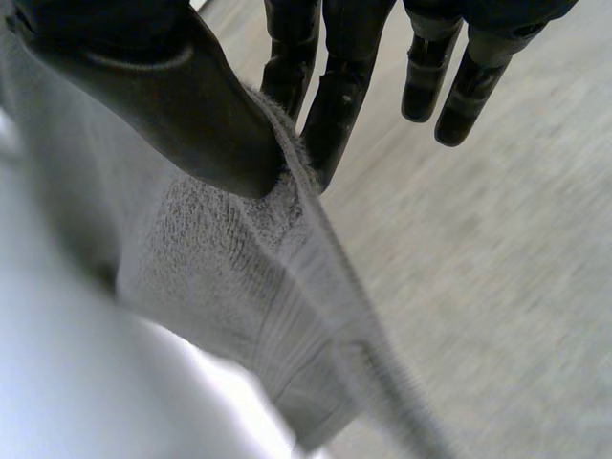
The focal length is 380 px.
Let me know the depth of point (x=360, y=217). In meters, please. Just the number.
0.631
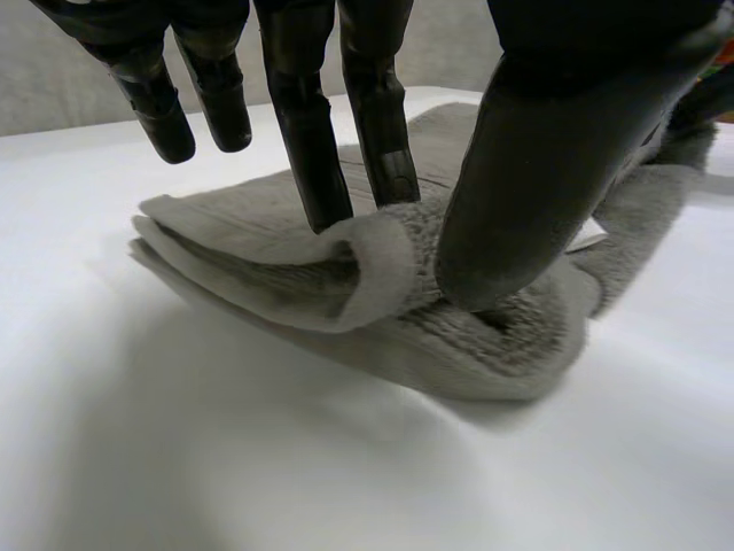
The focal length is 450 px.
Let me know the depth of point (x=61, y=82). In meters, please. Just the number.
0.557
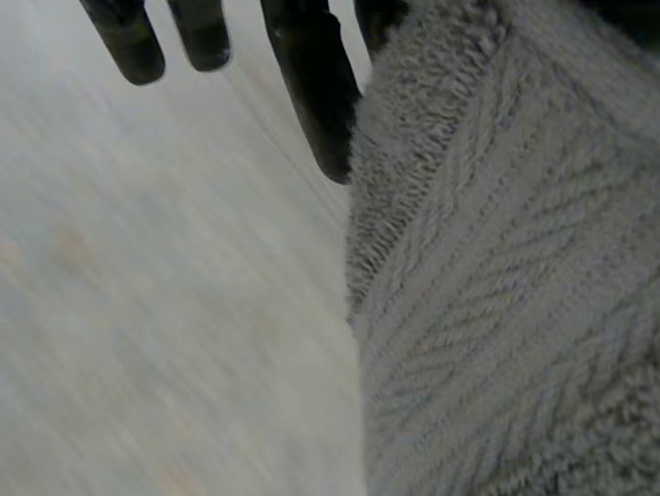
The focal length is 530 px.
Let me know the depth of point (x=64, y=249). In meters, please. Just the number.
0.553
